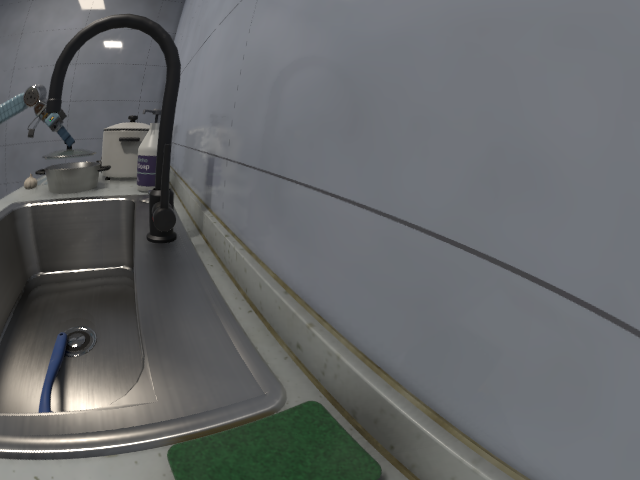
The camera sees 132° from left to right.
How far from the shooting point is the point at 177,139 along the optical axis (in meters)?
0.835

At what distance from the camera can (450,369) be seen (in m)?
0.125

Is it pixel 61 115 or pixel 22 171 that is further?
pixel 22 171

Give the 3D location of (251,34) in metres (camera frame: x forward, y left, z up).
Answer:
(0.309, 0.097, 0.291)

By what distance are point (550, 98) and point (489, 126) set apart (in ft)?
0.108

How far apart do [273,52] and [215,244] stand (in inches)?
10.92

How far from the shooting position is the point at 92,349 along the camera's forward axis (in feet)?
1.153

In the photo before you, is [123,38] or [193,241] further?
[123,38]

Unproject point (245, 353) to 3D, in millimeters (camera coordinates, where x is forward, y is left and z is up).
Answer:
(214, 63, -95)

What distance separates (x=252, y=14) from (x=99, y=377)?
61.3 cm

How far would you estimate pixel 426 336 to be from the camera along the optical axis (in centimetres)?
13.8

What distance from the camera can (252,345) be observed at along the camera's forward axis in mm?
225

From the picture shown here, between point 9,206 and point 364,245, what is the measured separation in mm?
851

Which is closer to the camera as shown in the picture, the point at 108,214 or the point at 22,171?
the point at 108,214

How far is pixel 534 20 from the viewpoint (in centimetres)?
7.0

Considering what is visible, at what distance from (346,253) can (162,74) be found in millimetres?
2343

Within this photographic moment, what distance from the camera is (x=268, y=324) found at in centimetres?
26.0

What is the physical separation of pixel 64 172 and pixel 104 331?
0.497 metres

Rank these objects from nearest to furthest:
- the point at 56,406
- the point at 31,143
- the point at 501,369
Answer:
the point at 501,369 < the point at 56,406 < the point at 31,143

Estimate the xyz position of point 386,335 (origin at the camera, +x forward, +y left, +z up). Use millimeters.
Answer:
(161, -41, -59)

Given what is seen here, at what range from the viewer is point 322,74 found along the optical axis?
193 millimetres

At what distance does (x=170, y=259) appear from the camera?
347 mm

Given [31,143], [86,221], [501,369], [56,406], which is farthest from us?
[31,143]
